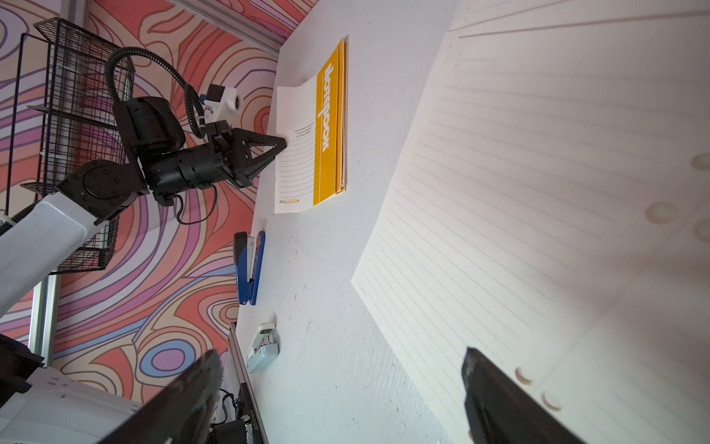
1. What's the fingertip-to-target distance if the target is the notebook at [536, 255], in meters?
0.112 m.
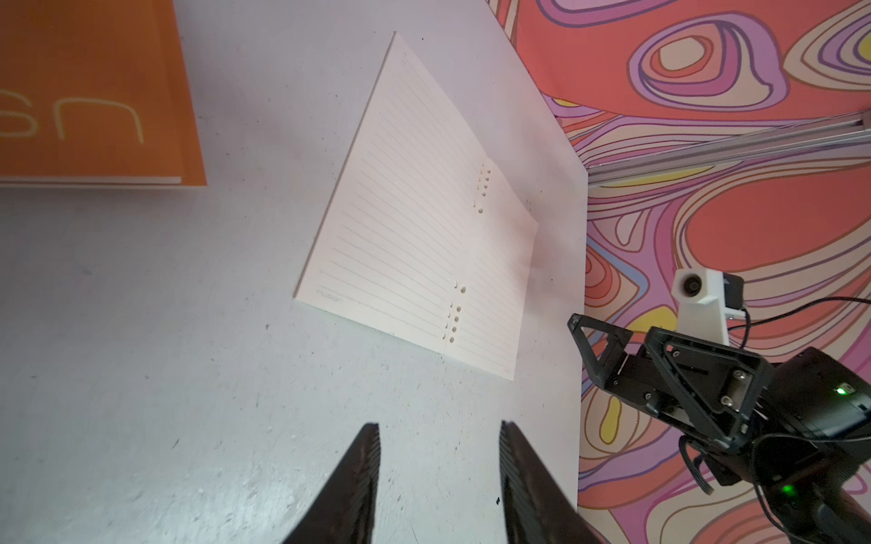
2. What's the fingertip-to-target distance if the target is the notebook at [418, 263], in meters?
0.168 m.
